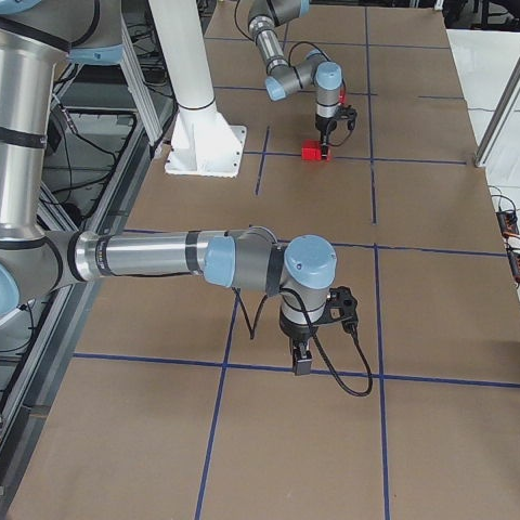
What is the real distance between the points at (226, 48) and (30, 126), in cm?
155.5
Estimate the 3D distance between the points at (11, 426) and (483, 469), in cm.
179.4
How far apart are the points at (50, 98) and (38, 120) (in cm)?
3.9
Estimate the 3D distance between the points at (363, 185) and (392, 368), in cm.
64.7
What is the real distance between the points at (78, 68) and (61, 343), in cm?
133.2
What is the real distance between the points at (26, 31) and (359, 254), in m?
0.931
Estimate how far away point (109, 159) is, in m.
2.505
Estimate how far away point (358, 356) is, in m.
1.040
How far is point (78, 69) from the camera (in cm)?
192.7
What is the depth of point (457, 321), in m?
1.095
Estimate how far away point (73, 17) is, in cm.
56.4
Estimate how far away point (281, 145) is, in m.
1.506
